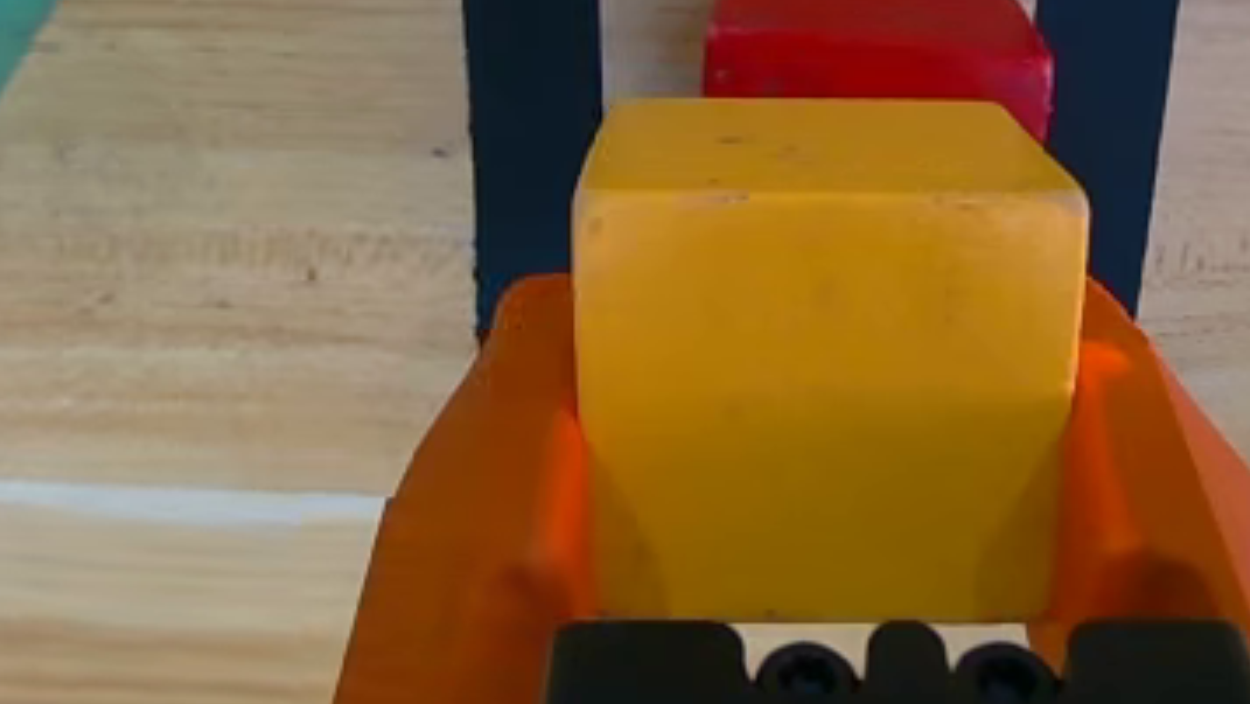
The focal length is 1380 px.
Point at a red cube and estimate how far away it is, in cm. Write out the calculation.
Pixel: (873, 43)
Endpoints: (707, 22), (1050, 69)
Size in pixels = sqrt((1050 - 707)**2 + (69 - 22)**2) = 346 px
True size ~ 4.0 cm
Distance from the camera = focal length * true size / size in pixels = 1380 * 4.0 / 346 = 16.0 cm
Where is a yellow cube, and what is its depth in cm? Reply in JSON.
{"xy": [828, 341], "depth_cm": 11.3}
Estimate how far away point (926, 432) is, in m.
0.12
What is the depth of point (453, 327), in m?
0.22
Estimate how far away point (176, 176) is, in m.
0.21
